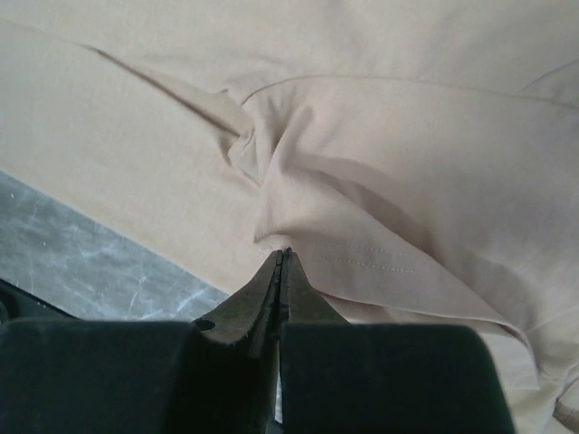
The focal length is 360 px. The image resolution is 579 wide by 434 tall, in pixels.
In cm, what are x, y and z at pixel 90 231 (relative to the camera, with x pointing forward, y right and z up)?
(26.5, -15.4, -1.2)

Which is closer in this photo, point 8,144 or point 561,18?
point 561,18

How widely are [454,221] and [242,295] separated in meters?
0.124

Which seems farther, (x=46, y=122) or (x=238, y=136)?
(x=46, y=122)

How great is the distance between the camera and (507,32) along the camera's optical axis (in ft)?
0.434

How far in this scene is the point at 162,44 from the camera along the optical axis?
0.577 ft

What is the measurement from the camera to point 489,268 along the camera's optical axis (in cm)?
18.2

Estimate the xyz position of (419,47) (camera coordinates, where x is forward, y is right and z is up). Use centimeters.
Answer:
(14.2, 4.9, 6.8)

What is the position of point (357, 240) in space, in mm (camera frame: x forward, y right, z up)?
(170, 29, -12)

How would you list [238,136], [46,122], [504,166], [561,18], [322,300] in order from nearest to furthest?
[322,300] → [561,18] → [504,166] → [238,136] → [46,122]

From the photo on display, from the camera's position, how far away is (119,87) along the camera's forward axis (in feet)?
0.641

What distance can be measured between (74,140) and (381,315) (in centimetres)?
21.5

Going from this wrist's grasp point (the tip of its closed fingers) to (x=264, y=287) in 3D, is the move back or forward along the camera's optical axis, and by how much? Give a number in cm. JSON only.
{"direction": "back", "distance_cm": 4.8}

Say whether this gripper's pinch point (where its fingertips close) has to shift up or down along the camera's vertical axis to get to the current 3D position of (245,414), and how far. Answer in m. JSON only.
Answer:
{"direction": "down", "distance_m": 0.017}

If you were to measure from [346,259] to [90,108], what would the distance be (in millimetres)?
173

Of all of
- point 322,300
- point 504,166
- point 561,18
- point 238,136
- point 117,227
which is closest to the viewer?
point 322,300

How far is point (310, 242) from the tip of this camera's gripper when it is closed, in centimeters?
2.9

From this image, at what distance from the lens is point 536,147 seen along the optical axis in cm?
15.1

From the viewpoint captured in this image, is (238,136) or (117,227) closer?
(238,136)

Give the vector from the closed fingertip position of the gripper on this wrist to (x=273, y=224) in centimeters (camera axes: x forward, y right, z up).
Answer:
(2.5, -0.6, 1.4)

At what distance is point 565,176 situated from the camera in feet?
0.502

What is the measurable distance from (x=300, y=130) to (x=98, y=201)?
0.162 metres

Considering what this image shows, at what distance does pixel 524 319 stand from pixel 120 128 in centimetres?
25.1

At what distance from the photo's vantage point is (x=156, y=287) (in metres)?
0.275

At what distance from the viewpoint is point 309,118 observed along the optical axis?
6.64 inches

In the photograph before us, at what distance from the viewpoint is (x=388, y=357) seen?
0.032 m

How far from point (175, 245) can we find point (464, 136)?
0.625ft
